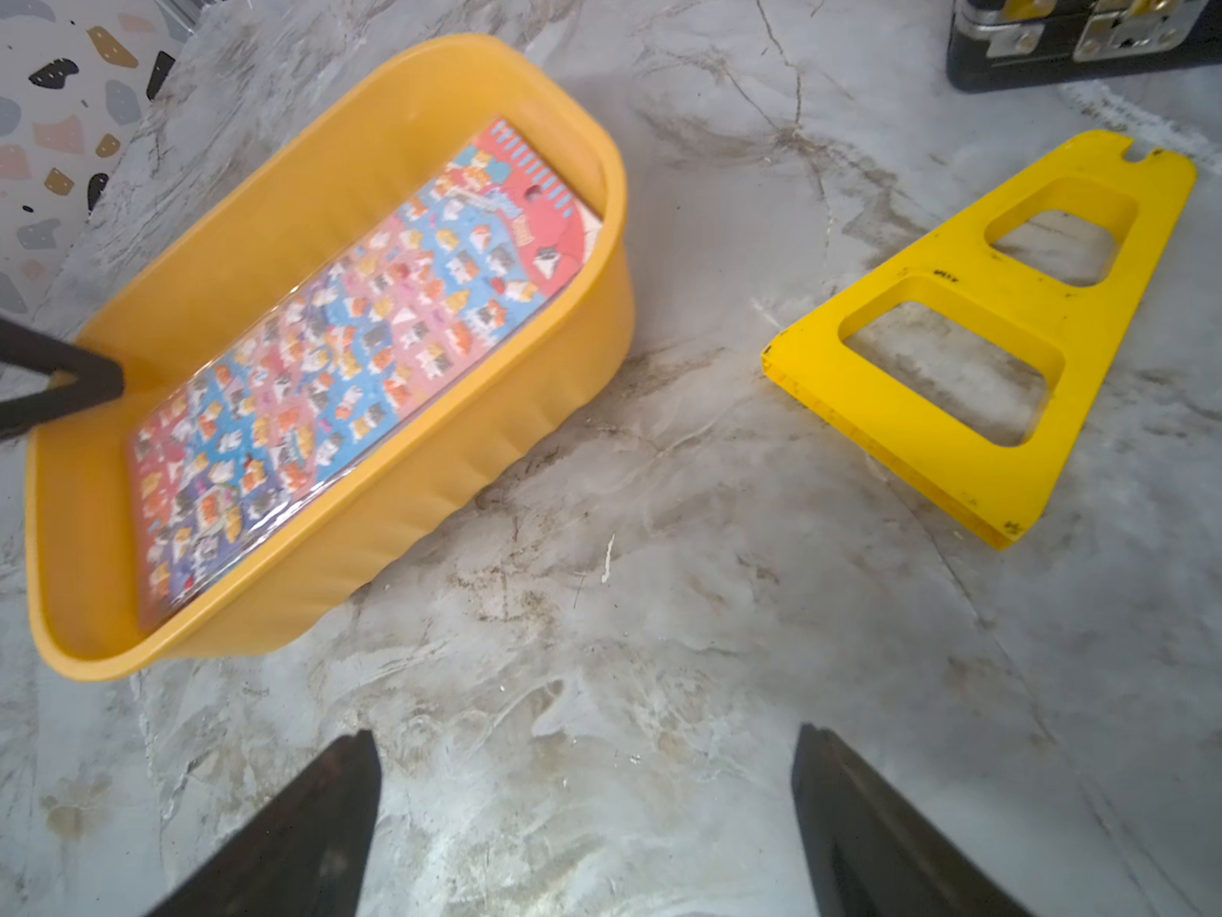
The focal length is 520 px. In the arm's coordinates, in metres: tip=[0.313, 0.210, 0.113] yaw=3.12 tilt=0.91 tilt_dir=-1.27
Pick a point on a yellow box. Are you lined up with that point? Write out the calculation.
Yellow box: at (382, 140)
Where the gripper would land if lowered straight down: (697, 727)
Error right in the picture ≈ -0.112 m
Error up in the picture ≈ 0.227 m
Picture right, in the arm's axes = (cos(yaw), sin(yaw)) = (cos(3.12), sin(3.12)) = (-1.000, 0.022)
Picture up, in the arm's axes = (-sin(yaw), cos(yaw)) = (-0.022, -1.000)
Move = error right × picture right + error up × picture up = -0.112 × (-1.000, 0.022) + 0.227 × (-0.022, -1.000) = (0.107, -0.229) m
Target = tip + move = (0.313, 0.210) + (0.107, -0.229) = (0.420, -0.019) m
Distance to move = √(0.107² + (-0.229)²) = 0.253 m
Lined up (within 0.02 m)? 0.253 ≥ 0.02, so no
